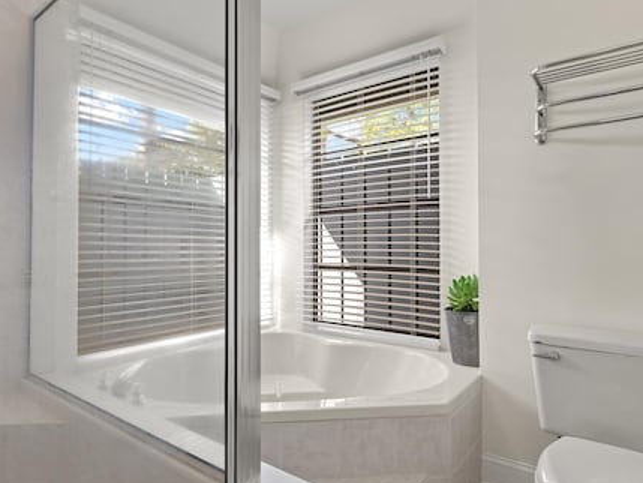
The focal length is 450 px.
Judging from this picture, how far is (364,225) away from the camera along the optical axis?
288 centimetres

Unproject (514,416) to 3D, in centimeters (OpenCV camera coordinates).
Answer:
(84, 77, 201)

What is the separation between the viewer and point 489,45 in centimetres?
214

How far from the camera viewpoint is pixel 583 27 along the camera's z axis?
76.1 inches

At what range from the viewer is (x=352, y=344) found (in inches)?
104

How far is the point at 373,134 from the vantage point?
2.84 metres

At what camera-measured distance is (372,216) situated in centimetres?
284

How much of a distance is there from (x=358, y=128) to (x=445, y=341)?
55.0 inches

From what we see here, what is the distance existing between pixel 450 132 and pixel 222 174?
1.93 metres

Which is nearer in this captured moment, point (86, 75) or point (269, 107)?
point (86, 75)

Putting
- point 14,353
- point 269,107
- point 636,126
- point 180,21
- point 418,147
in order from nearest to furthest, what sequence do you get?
point 14,353, point 180,21, point 636,126, point 418,147, point 269,107

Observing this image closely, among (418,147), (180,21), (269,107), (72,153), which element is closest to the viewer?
(72,153)

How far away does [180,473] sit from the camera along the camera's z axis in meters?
0.85

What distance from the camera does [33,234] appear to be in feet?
1.86

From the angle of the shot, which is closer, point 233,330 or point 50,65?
point 50,65

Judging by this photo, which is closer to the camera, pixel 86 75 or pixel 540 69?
pixel 86 75

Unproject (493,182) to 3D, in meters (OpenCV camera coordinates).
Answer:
(0.77, -0.26, 2.11)

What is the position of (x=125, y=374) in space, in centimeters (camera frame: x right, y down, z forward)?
(-34, 23, 75)

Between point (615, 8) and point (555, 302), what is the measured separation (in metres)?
1.17

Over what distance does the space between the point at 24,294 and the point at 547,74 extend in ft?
6.63

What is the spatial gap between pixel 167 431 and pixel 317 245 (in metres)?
2.28

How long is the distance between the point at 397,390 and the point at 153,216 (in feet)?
6.29

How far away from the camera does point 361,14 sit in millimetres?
2906
